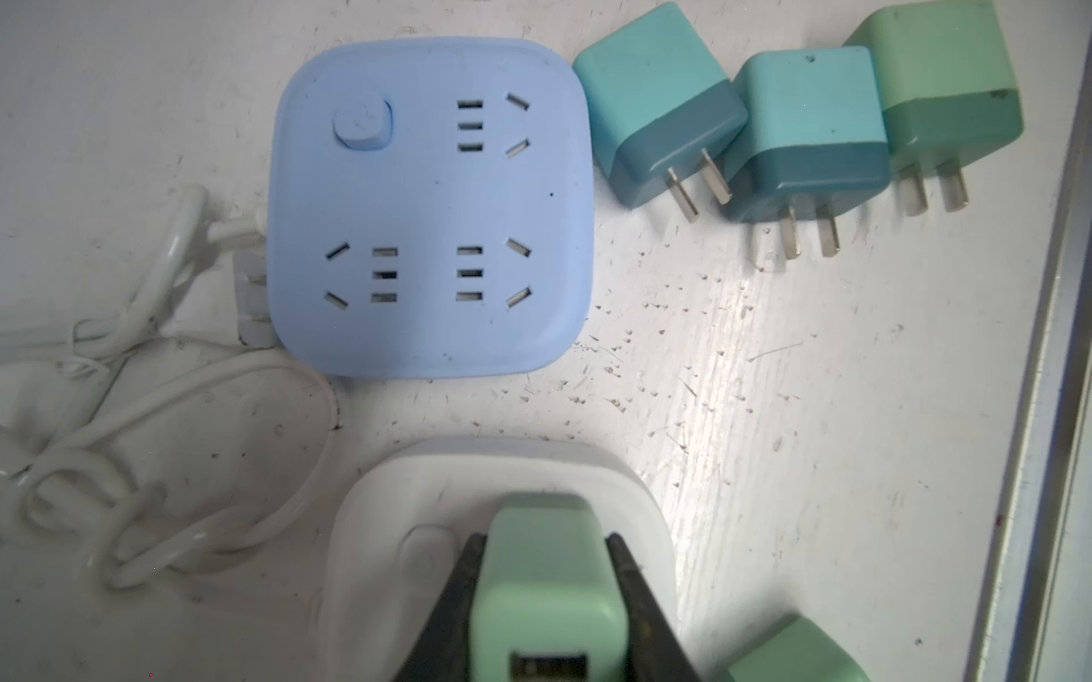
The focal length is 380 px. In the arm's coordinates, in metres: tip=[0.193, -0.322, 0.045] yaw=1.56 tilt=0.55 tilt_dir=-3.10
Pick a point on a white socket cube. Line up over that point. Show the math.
White socket cube: at (502, 490)
Going straight down, the gripper lands at: (540, 554)
Error right in the picture ≈ -0.010 m
Error up in the picture ≈ 0.011 m
Picture right, in the arm's axes = (cos(yaw), sin(yaw)) = (cos(1.56), sin(1.56)) = (0.011, 1.000)
Picture up, in the arm's axes = (-sin(yaw), cos(yaw)) = (-1.000, 0.011)
Move = error right × picture right + error up × picture up = -0.010 × (0.011, 1.000) + 0.011 × (-1.000, 0.011) = (-0.011, -0.010) m
Goal = tip + move = (0.193, -0.322) + (-0.011, -0.010) = (0.182, -0.332) m
Distance to move = √((-0.011)² + (-0.010)²) = 0.015 m
Lined up before the move (within 0.02 m)? 0.015 < 0.02, so yes
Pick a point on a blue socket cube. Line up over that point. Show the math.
Blue socket cube: at (428, 206)
Going straight down, the gripper lands at: (540, 554)
Error right in the picture ≈ -0.033 m
Error up in the picture ≈ 0.087 m
Picture right, in the arm's axes = (cos(yaw), sin(yaw)) = (cos(1.56), sin(1.56)) = (0.011, 1.000)
Picture up, in the arm's axes = (-sin(yaw), cos(yaw)) = (-1.000, 0.011)
Move = error right × picture right + error up × picture up = -0.033 × (0.011, 1.000) + 0.087 × (-1.000, 0.011) = (-0.087, -0.032) m
Goal = tip + move = (0.193, -0.322) + (-0.087, -0.032) = (0.106, -0.354) m
Distance to move = √((-0.087)² + (-0.032)²) = 0.093 m
Lined up before the move (within 0.02 m)? 0.093 ≥ 0.02, so no
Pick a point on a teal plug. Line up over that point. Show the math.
Teal plug: at (656, 100)
Going straight down, the gripper lands at: (540, 554)
Error right in the picture ≈ 0.036 m
Error up in the picture ≈ 0.119 m
Picture right, in the arm's axes = (cos(yaw), sin(yaw)) = (cos(1.56), sin(1.56)) = (0.011, 1.000)
Picture up, in the arm's axes = (-sin(yaw), cos(yaw)) = (-1.000, 0.011)
Move = error right × picture right + error up × picture up = 0.036 × (0.011, 1.000) + 0.119 × (-1.000, 0.011) = (-0.119, 0.037) m
Goal = tip + move = (0.193, -0.322) + (-0.119, 0.037) = (0.074, -0.285) m
Distance to move = √((-0.119)² + 0.037²) = 0.125 m
Lined up before the move (within 0.02 m)? 0.125 ≥ 0.02, so no
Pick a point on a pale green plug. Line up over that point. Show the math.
Pale green plug: at (939, 88)
Going straight down, the gripper lands at: (540, 554)
Error right in the picture ≈ 0.123 m
Error up in the picture ≈ 0.122 m
Picture right, in the arm's axes = (cos(yaw), sin(yaw)) = (cos(1.56), sin(1.56)) = (0.011, 1.000)
Picture up, in the arm's axes = (-sin(yaw), cos(yaw)) = (-1.000, 0.011)
Move = error right × picture right + error up × picture up = 0.123 × (0.011, 1.000) + 0.122 × (-1.000, 0.011) = (-0.121, 0.124) m
Goal = tip + move = (0.193, -0.322) + (-0.121, 0.124) = (0.072, -0.198) m
Distance to move = √((-0.121)² + 0.124²) = 0.173 m
Lined up before the move (within 0.02 m)? 0.173 ≥ 0.02, so no
